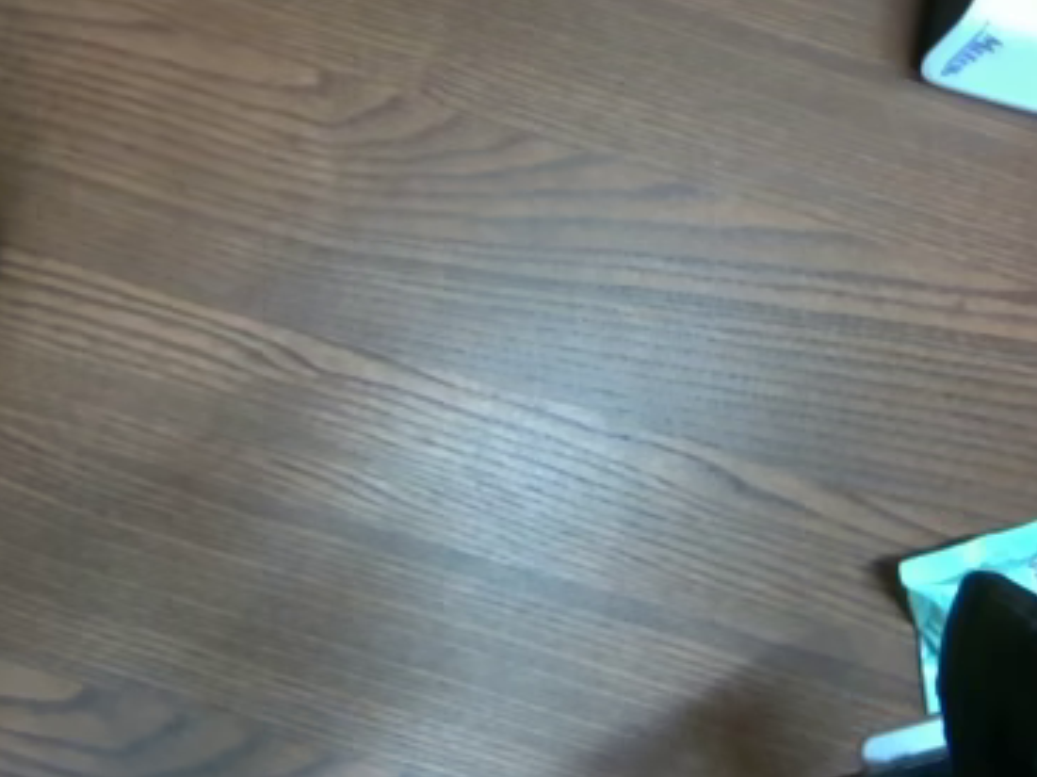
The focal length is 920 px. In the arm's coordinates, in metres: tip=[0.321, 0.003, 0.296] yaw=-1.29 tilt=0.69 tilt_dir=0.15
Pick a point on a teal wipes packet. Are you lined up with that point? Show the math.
Teal wipes packet: pixel (1018, 552)
Where the gripper would land if lowered vertically: (362, 541)
Error right in the picture ≈ 0.291 m
Error up in the picture ≈ -0.002 m
Picture right, in the arm's axes = (cos(yaw), sin(yaw)) = (cos(-1.29), sin(-1.29)) = (0.277, -0.961)
Picture up, in the arm's axes = (-sin(yaw), cos(yaw)) = (0.961, 0.277)
Move = error right × picture right + error up × picture up = 0.291 × (0.277, -0.961) + (-0.002) × (0.961, 0.277) = (0.079, -0.280) m
Target = tip + move = (0.321, 0.003) + (0.079, -0.280) = (0.400, -0.277) m
Distance to move = √(0.079² + (-0.280)²) = 0.291 m
Lined up (within 0.02 m)? 0.291 ≥ 0.02, so no
